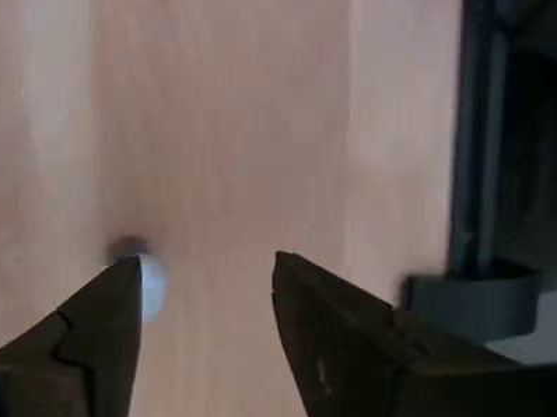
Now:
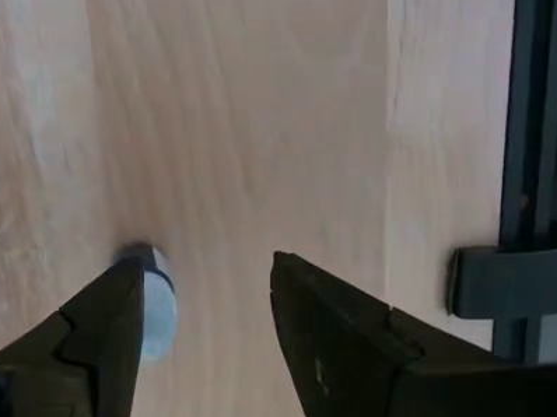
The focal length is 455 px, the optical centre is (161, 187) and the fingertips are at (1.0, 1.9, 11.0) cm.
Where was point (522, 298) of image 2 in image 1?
[466, 324]
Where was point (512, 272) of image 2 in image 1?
[458, 299]
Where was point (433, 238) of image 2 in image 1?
[387, 262]
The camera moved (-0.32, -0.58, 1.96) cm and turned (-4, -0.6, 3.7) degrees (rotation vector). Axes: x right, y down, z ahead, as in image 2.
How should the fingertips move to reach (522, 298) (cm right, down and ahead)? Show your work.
Match in image 1: (466, 324)
Lens distortion: small
Without the rotation = (466, 324) rotated by (4, 0.6, -3.7) degrees = (475, 271)
Shift in x = 475 - 522 = -47 px
Pixels from centre = 475 - 161 = 314 px
Depth = (focal length * move right - pixels from centre * move ahead) / shift = (455 * (-0.32) - 314 * 1.96) / (-47) = (-145.6 - 615.44) / (-47) = -761.04 / (-47) = 16.2 cm
Right of the camera ~ 13.1 cm
Down from the camera ~ 4.0 cm
From the fingertips = (right, down, depth) - fingertips = (13.1, 4.0, 16.2) - (1.0, 1.9, 11.0) = (12.1, 2.1, 5.2) cm
Between the fingers? no
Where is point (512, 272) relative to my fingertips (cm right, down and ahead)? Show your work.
Match in image 1: (458, 299)
Lens distortion: small
Without the rotation = (458, 299) rotated by (4, 0.6, -3.7) degrees = (466, 247)
Shift in x = 466 - 512 = -46 px
Pixels from centre = 466 - 161 = 305 px
Depth = (focal length * move right - pixels from centre * move ahead) / shift = (455 * (-0.32) - 305 * 1.96) / (-46) = (-145.6 - 597.8) / (-46) = -743.4 / (-46) = 16.2 cm
Right of the camera ~ 12.7 cm
Down from the camera ~ 3.1 cm
From the fingertips = (right, down, depth) - fingertips = (12.7, 3.1, 16.2) - (1.0, 1.9, 11.0) = (11.7, 1.2, 5.2) cm
Between the fingers? no
